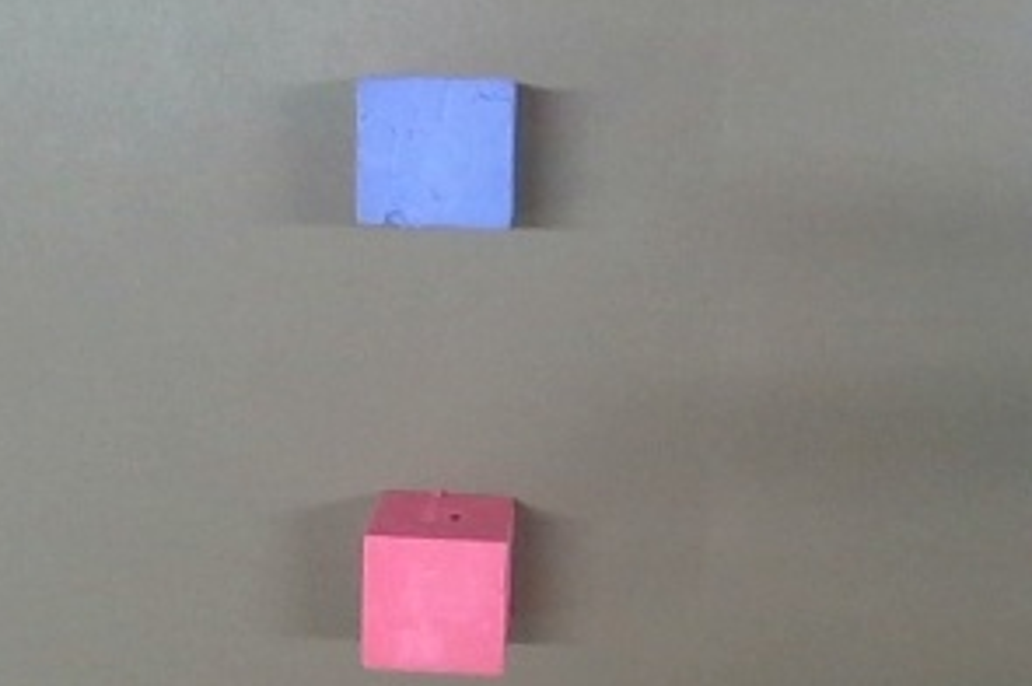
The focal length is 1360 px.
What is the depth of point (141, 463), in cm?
61.8
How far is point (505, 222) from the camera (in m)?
0.540
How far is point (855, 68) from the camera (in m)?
0.585
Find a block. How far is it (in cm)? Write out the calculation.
Pixel: (435, 551)
Edge pixels: (431, 669), (442, 494)
Size in the image = sqrt((442 - 431)^2 + (669 - 494)^2) = 175 px
Physical size: about 7.5 cm
Depth = focal length * physical size / size in the image = 1360 * 7.5 / 175 = 58.3 cm
